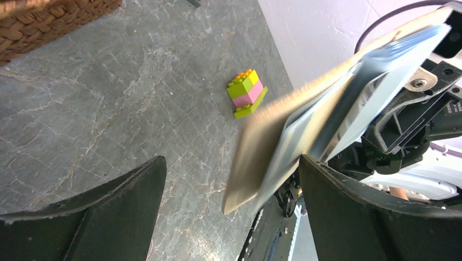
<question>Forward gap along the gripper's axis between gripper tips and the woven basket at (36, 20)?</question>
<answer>Roughly 0.043 m ahead of the tips.</answer>
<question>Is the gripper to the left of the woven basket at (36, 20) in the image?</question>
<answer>No.</answer>
